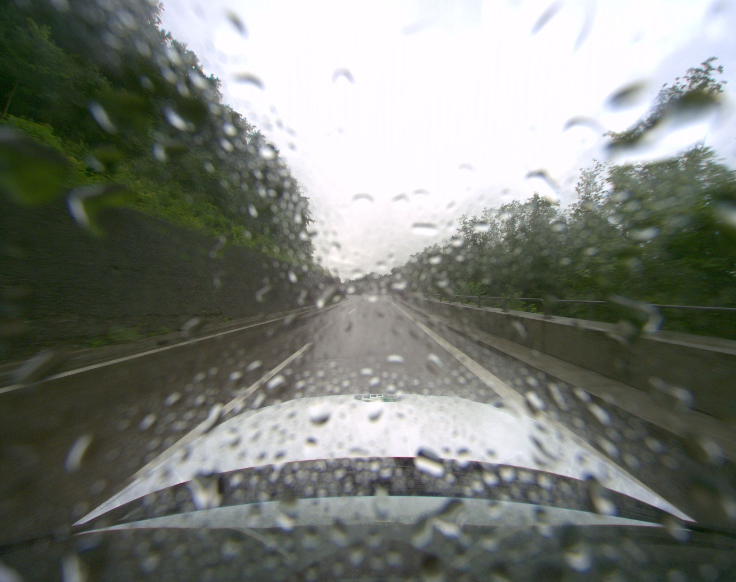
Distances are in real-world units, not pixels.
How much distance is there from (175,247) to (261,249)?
1980 cm

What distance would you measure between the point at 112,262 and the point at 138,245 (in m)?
1.40

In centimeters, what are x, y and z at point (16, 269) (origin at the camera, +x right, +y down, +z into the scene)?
(-807, -44, 623)

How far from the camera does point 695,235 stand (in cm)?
630

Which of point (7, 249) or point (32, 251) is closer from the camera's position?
point (7, 249)

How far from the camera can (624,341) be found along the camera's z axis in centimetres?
389

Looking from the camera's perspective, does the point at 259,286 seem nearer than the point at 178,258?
No

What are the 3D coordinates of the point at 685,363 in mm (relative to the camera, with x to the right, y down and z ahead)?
(3545, 825, 3127)

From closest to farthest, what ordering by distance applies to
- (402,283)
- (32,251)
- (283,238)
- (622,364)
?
(622,364) → (32,251) → (402,283) → (283,238)

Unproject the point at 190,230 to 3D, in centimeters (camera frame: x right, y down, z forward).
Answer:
(-915, -291, 1383)

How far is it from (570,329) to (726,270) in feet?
16.0

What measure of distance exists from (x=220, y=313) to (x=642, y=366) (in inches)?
586

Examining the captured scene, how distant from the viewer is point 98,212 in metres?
8.79

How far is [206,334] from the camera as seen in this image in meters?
10.8

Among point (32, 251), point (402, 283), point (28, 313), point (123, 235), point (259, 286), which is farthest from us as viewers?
point (402, 283)

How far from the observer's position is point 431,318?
47.0 ft

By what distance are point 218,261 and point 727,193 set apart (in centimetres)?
1863

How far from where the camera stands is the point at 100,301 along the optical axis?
7.83 metres

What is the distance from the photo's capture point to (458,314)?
1197 cm

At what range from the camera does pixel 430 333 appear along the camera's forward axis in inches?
383

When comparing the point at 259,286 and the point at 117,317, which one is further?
the point at 259,286

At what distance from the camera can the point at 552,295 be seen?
1770 centimetres

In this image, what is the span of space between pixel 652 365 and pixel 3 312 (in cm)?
1160
